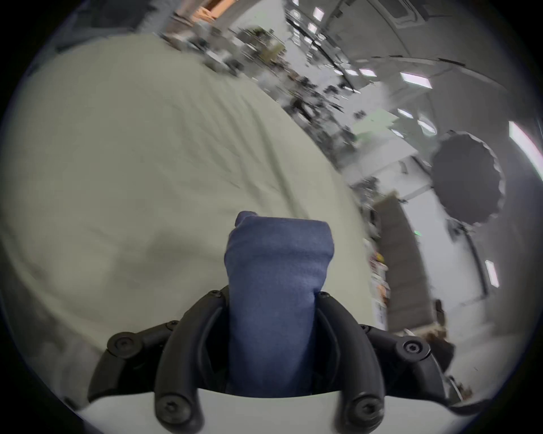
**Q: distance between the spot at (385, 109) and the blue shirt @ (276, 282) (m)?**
~7.09 metres

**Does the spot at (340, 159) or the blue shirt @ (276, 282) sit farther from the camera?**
the spot at (340, 159)

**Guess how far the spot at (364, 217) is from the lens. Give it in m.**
~1.14 metres

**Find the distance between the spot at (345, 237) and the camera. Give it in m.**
~0.64 metres

